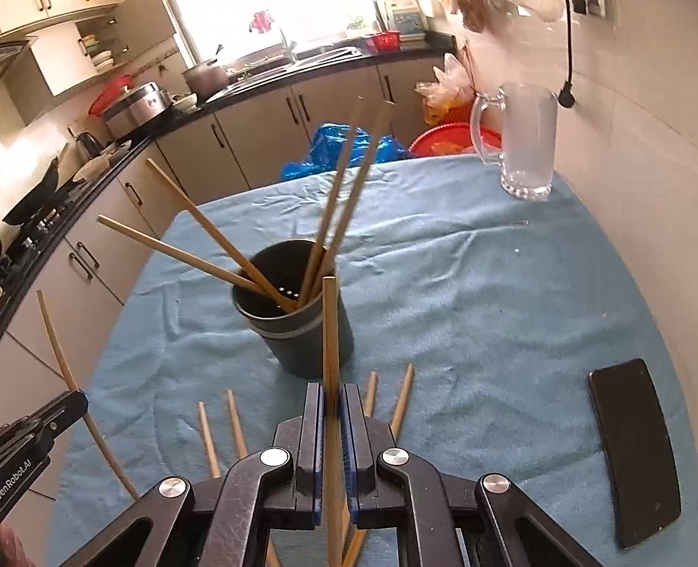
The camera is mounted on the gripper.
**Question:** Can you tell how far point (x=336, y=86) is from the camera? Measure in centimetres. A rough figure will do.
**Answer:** 118

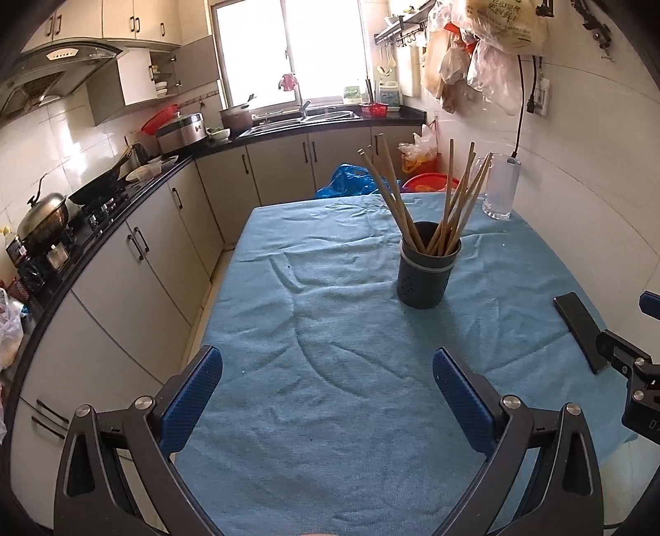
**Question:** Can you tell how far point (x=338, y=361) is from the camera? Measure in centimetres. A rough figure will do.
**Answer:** 30

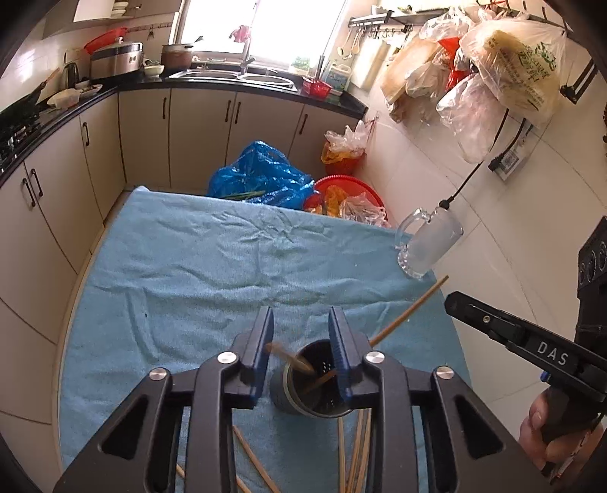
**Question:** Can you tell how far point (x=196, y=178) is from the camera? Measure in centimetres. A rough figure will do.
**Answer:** 132

